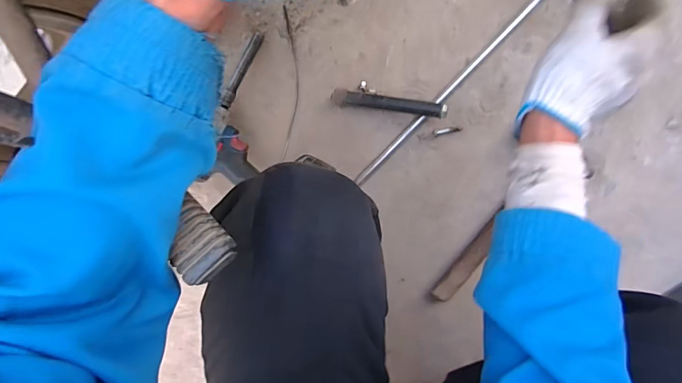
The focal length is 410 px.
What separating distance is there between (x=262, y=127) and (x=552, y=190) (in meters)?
0.470

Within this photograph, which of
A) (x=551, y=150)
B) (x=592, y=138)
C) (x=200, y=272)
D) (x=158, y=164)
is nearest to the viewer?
(x=158, y=164)

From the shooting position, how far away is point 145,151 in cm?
22.1

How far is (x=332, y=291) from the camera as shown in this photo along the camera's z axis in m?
0.346

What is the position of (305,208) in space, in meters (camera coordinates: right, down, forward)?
(-0.029, 0.014, 0.336)

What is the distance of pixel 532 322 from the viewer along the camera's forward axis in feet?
1.025

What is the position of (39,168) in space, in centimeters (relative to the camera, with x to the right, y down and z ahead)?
(-15.7, -1.2, 21.5)

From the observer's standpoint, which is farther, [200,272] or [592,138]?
[592,138]

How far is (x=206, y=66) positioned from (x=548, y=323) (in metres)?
0.295

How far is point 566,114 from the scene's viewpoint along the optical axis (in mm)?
356

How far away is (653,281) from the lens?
0.628m

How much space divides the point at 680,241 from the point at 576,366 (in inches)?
19.09

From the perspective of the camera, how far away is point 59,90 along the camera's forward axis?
20.5cm

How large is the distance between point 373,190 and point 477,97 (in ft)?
0.718

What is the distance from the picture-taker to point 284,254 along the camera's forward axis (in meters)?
0.323

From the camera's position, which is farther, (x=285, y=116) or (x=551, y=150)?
(x=285, y=116)

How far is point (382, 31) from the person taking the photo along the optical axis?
0.656 metres

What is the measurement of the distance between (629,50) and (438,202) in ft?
1.152

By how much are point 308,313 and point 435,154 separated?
0.399m

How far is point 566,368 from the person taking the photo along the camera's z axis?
28.8 centimetres

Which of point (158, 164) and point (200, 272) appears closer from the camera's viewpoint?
point (158, 164)

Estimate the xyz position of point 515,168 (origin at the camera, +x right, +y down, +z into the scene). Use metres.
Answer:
(0.160, -0.021, 0.376)

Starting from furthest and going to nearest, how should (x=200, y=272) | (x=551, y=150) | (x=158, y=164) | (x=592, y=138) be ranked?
(x=592, y=138) > (x=551, y=150) > (x=200, y=272) > (x=158, y=164)
